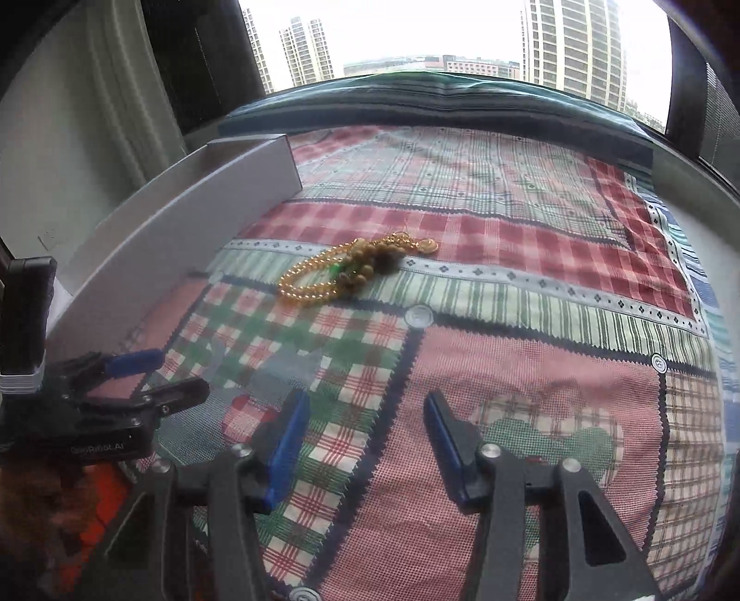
Out of the spot at pixel (x=302, y=511) and the spot at pixel (x=593, y=305), closest to the camera is the spot at pixel (x=302, y=511).
Of the pair the spot at pixel (x=273, y=239) and the spot at pixel (x=542, y=344), the one farther out is the spot at pixel (x=273, y=239).
From the lens, the spot at pixel (x=326, y=541) is about 14 cm away.
In this image, the depth of the spot at pixel (x=247, y=432) is roughly 19 cm.
In the real scene, the spot at pixel (x=247, y=432) and the spot at pixel (x=273, y=239) are separated by 23 cm, point to point.
The distance from the camera to the spot at pixel (x=194, y=411) is 20 cm.
Going straight from the spot at pixel (x=542, y=344) to the spot at pixel (x=302, y=511) covers 21 cm.
